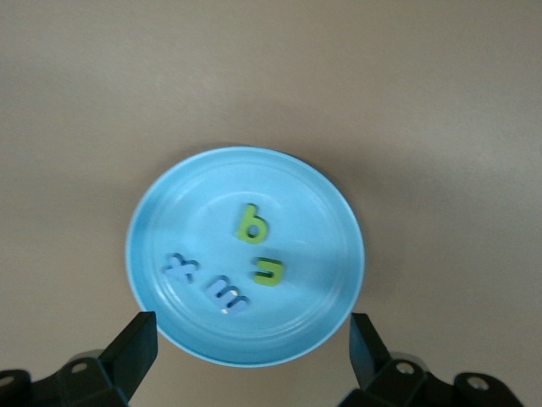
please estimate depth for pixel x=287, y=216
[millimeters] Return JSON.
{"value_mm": 288}

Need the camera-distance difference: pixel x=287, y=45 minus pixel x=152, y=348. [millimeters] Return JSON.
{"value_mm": 110}

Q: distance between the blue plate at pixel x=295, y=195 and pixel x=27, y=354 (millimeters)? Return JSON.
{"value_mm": 316}

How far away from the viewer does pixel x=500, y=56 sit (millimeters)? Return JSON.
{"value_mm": 260}

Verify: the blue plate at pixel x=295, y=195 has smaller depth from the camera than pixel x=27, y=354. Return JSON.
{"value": true}

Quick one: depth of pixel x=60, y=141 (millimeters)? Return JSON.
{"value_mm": 278}

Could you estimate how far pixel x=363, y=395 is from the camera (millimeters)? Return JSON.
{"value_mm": 85}

